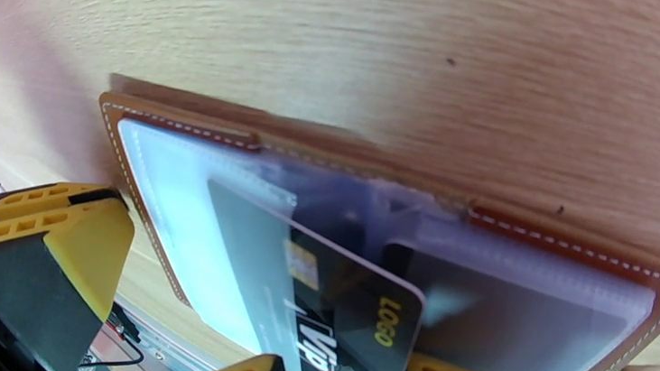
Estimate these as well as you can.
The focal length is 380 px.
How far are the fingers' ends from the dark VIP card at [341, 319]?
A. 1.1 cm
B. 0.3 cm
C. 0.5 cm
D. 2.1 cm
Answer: D
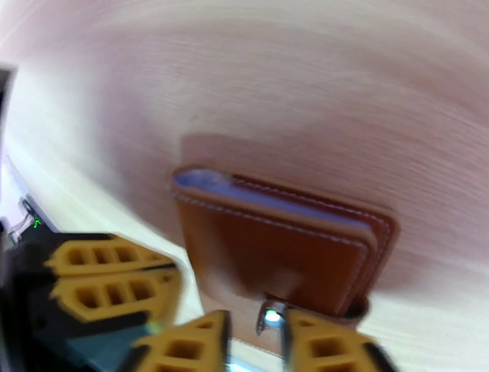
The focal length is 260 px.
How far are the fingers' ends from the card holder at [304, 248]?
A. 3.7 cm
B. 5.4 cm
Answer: A
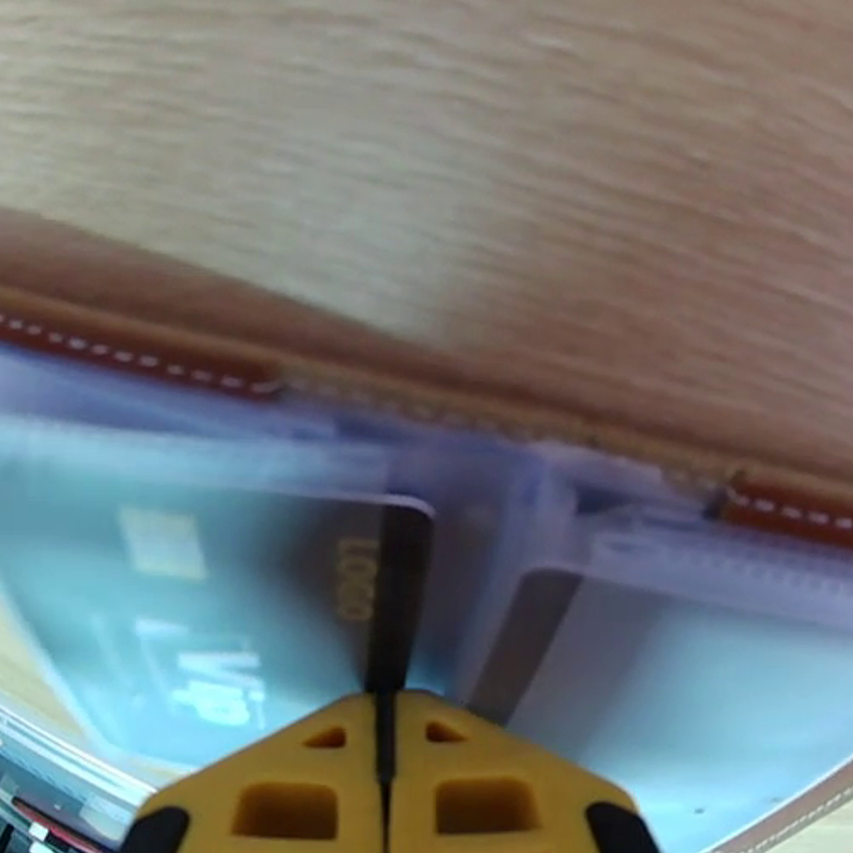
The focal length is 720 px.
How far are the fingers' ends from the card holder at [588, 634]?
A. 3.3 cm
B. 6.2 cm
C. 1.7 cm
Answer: A
